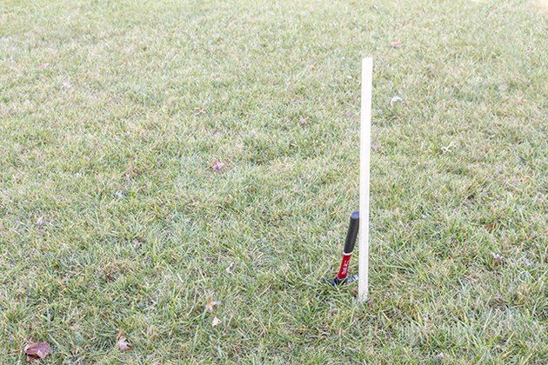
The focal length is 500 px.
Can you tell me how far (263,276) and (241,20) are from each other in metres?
4.89

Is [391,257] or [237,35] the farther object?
[237,35]

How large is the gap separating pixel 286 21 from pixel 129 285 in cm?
485

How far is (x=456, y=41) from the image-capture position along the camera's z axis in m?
5.79

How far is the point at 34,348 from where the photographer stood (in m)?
2.45

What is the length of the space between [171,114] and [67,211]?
155cm

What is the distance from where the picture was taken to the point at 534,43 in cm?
562

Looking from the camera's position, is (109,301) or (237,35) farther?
(237,35)

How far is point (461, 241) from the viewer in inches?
117

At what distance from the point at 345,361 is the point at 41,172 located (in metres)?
2.68

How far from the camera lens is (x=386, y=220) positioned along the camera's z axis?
124 inches

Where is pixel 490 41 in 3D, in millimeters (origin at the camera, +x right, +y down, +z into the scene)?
(2456, -1606, 5734)

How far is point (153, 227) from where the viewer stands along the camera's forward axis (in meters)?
3.22

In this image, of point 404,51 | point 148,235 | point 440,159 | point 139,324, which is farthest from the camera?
point 404,51

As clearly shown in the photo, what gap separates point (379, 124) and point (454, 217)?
1.38 m

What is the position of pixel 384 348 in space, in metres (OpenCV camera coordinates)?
(0.52, 0.78, 2.39)

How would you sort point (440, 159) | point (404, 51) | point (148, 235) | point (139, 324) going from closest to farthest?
point (139, 324), point (148, 235), point (440, 159), point (404, 51)

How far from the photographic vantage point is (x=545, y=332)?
7.83 ft

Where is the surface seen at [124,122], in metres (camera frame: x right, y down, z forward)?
(-1.30, -0.52, 4.41)

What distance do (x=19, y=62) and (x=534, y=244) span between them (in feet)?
18.2

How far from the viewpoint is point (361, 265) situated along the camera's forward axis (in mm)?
2459

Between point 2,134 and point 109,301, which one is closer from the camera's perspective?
point 109,301

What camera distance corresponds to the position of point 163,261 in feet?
9.63
